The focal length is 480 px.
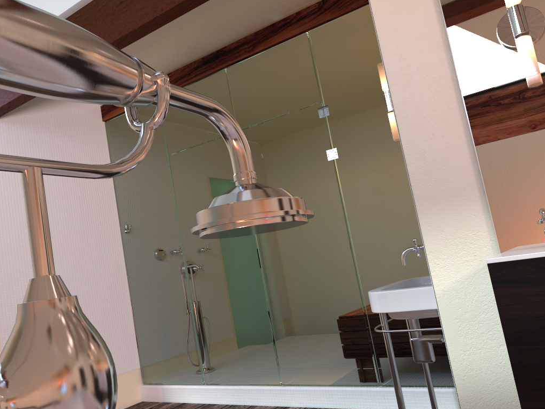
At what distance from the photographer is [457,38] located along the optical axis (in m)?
1.59

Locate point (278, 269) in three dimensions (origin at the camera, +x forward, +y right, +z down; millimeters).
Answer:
(3156, 39, 433)

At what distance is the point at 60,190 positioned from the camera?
3641mm

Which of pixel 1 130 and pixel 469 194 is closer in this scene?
pixel 469 194

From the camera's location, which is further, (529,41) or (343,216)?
(343,216)

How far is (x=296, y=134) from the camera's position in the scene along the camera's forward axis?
3121 millimetres

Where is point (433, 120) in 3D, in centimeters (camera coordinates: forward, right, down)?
(162, 54, -28)

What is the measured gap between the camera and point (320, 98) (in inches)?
120

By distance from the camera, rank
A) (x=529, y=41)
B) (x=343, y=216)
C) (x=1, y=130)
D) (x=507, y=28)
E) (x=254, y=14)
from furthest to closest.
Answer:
(x=1, y=130)
(x=254, y=14)
(x=343, y=216)
(x=507, y=28)
(x=529, y=41)

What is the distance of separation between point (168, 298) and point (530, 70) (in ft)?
9.84

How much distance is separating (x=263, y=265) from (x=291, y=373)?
0.74 metres

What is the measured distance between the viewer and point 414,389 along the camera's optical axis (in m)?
2.65

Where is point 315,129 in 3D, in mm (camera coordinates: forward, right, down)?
(3046, 277, -477)

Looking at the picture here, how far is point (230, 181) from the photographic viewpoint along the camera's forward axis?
3393 millimetres

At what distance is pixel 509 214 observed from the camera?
4.80ft

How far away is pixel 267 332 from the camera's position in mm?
3203

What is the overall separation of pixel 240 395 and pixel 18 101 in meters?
2.46

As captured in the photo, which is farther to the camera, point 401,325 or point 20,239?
point 20,239

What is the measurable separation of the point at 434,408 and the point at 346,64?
6.57 ft

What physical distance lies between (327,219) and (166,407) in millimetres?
1924

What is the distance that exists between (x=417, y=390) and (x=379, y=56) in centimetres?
194

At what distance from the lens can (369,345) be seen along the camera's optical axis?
2.81m

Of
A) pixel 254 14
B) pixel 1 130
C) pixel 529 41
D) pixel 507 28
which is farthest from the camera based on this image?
pixel 1 130
